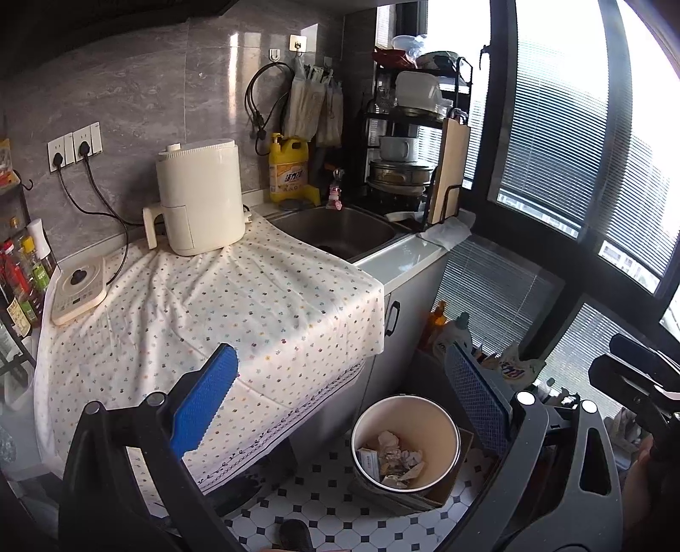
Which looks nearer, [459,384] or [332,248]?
[459,384]

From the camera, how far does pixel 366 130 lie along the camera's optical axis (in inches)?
32.79

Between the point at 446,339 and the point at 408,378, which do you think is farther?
the point at 408,378

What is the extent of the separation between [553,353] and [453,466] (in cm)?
66.0

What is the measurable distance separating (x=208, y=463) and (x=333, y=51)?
1.26 meters

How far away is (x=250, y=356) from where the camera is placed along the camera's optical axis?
35.2cm

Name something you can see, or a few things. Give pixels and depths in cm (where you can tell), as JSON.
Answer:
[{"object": "yellow detergent bottle", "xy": [289, 168], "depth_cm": 81.2}, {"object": "white round trash bin", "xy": [442, 418], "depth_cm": 50.6}, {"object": "flat cooker", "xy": [78, 288]}, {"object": "steel sink", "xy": [340, 229], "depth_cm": 88.6}, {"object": "white appliance", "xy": [199, 195], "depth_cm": 49.1}, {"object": "dotted cloth", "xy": [220, 305], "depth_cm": 43.4}]

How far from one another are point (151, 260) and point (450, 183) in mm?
830

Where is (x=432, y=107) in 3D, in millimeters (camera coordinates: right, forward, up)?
(264, 605, 470)

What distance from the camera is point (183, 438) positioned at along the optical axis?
0.201 feet

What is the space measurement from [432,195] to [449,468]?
656 millimetres

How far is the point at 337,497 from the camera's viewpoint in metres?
0.80

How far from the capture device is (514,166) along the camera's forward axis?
2.081 ft

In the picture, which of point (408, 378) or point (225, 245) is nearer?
point (225, 245)

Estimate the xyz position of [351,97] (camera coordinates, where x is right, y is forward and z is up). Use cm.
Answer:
(4.3, 80.6, 64.0)

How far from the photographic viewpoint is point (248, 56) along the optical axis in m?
0.57

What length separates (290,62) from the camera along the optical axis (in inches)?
26.11

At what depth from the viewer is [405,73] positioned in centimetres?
57.6
